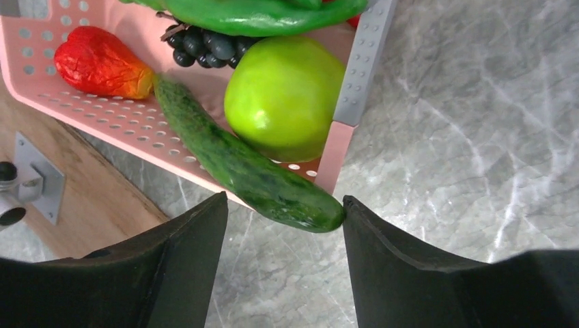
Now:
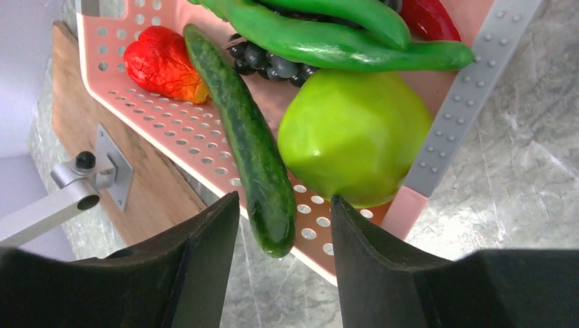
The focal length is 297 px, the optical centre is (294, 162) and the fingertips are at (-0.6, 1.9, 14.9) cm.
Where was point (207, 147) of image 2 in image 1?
[156, 135]
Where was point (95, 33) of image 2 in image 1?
[17, 35]
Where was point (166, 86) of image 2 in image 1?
[105, 84]
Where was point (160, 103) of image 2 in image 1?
[99, 102]
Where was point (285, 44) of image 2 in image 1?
[222, 18]
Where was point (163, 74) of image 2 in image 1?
[101, 72]
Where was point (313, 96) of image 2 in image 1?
[252, 61]
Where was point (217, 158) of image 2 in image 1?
[167, 142]
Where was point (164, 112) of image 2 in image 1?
[105, 109]
